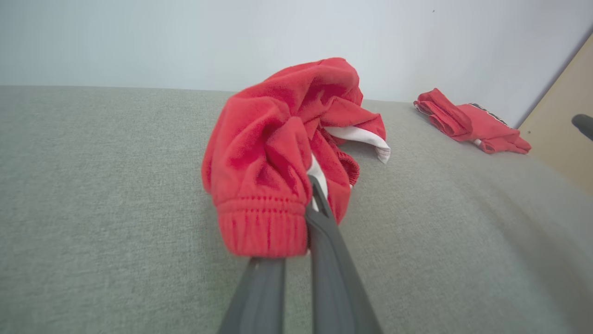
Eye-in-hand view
[request] is the point at <58, 284> nearer to camera compared to the jersey at <468, 122>
Write 1 for yes and 0 for no.
[reply] 1
[request] How much distance separates the camera from the point at <536, 294>?
[reply] Roughly 18.8 centimeters.
[request] distance from camera to the point at <92, 318>?
[reply] I'd say 11.0 centimeters.
[request] Find the distance between the point at <47, 204> and the camera.
[reply] Roughly 14.5 centimeters from the viewpoint.
[request] Tell me how far into the scene the point at <205, 234> sits, measured from the camera.
[reply] About 15.6 centimeters.
[request] Q: distance between the jersey at <468, 122> and the point at <536, 294>?
[reply] 28.2 centimeters or so.
[request] How far from the point at <47, 204> is the point at <99, 44>?
[reply] Looks like 40.9 centimeters.
